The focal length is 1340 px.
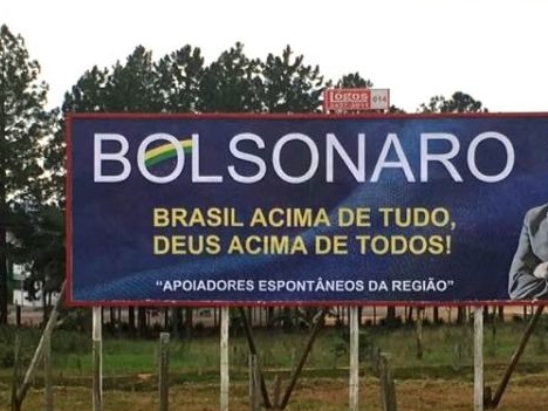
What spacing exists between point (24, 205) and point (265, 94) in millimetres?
12567

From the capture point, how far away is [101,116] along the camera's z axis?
19.8m

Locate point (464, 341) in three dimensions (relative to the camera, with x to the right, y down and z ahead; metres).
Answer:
(5.48, 3.91, 38.22)

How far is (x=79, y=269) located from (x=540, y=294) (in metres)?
6.87

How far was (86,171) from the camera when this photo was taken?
1979 centimetres

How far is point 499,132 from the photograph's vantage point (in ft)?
64.4

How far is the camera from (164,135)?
19.8 metres

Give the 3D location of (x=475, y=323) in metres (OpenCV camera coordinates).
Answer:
(3.18, 1.86, 20.90)

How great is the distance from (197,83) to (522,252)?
44293 millimetres

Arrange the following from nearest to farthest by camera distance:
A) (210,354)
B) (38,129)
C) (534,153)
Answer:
(534,153)
(210,354)
(38,129)

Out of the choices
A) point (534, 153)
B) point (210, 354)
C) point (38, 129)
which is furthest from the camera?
point (38, 129)

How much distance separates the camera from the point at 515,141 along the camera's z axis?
64.4 ft

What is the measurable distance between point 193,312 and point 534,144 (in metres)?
43.0

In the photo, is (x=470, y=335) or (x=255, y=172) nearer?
(x=255, y=172)

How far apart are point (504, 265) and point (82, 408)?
8717mm

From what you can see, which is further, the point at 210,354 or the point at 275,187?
the point at 210,354

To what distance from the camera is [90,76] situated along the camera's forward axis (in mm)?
61673

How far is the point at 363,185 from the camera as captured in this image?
1965 centimetres

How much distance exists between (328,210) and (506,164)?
8.87 ft

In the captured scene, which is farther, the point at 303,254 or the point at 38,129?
the point at 38,129

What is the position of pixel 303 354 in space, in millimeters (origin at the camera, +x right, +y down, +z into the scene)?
(499, 2486, 22279)

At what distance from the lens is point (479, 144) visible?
19595mm

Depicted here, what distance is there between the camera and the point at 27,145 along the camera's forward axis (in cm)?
5718
